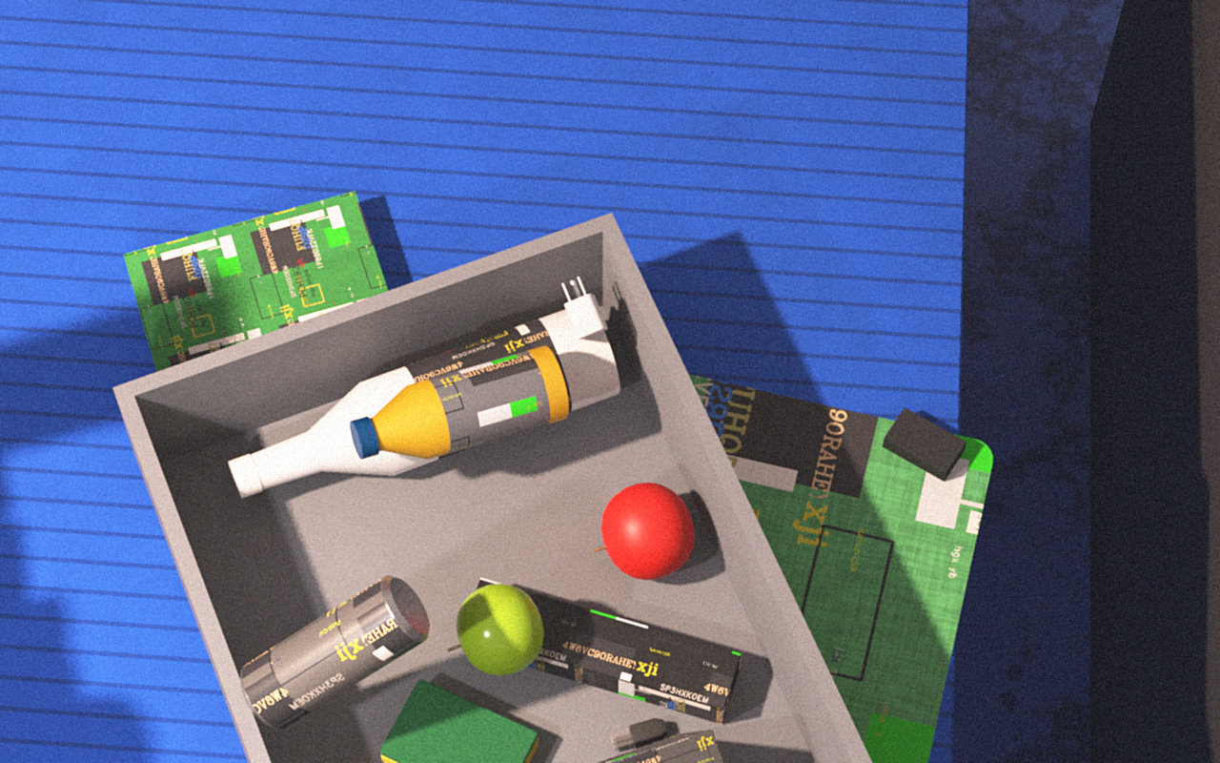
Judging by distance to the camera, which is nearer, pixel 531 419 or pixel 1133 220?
pixel 531 419

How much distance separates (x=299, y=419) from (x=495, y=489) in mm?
166

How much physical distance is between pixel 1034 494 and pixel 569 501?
1129 millimetres

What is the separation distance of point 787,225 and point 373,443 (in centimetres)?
42.7

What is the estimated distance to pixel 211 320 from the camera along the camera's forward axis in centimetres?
227.5

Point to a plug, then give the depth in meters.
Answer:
[584, 312], 2.185 meters

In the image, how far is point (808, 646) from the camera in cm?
205.3

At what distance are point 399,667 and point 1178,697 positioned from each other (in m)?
0.78

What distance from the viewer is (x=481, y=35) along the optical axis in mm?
2436

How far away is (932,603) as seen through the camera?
2.20 metres

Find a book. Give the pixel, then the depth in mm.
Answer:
(253, 278), 2293 mm

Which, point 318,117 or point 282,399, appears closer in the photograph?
point 282,399

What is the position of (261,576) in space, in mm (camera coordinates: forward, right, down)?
(2204, -265, 148)

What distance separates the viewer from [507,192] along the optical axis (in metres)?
2.37

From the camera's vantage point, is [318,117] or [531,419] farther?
[318,117]

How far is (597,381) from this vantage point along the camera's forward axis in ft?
7.28

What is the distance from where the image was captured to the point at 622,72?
2.42 m

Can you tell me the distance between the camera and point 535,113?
7.877ft

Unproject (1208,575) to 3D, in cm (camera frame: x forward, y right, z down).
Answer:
(246.5, 51.0, 16.5)
